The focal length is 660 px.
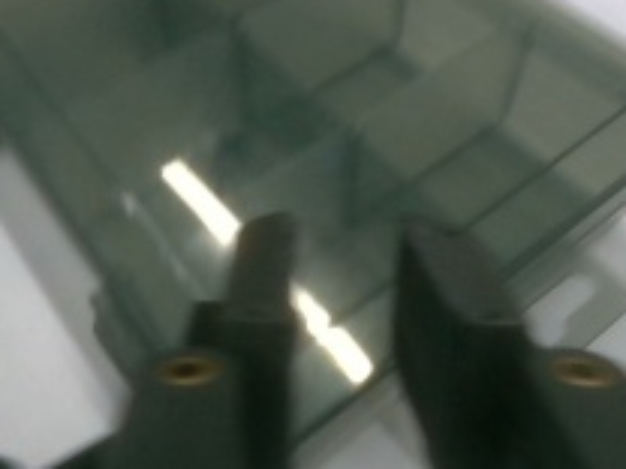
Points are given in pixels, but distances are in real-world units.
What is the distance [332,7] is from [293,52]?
18 millimetres

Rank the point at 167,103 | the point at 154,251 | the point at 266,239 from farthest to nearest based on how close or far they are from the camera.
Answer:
the point at 167,103, the point at 154,251, the point at 266,239

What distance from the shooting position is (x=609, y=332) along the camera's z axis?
17.3 centimetres

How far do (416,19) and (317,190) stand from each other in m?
0.088

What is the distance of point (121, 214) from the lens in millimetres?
141

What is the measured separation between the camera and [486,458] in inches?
3.09

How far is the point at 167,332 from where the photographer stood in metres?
0.114

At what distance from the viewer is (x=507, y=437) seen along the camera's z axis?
7.6cm

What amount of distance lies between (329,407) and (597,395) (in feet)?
0.130

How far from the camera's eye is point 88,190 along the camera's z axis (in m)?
0.144

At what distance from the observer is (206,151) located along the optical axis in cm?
20.0

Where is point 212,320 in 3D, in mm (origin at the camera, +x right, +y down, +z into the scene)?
(-12, 11, 80)

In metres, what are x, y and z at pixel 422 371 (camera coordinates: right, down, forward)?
(0.014, 0.018, 0.086)

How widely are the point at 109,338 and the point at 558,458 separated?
0.102 metres

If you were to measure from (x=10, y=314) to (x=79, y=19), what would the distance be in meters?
0.091

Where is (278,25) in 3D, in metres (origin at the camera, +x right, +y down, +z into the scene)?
(-0.010, -0.060, 0.187)

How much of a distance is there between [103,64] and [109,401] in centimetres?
11.2

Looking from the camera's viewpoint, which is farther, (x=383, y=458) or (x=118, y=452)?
(x=383, y=458)

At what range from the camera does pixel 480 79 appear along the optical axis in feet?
0.590

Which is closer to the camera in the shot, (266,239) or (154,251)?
(266,239)

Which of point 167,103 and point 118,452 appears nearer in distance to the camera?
point 118,452

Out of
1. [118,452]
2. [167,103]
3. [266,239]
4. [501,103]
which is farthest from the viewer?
[501,103]

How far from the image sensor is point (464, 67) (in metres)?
0.168
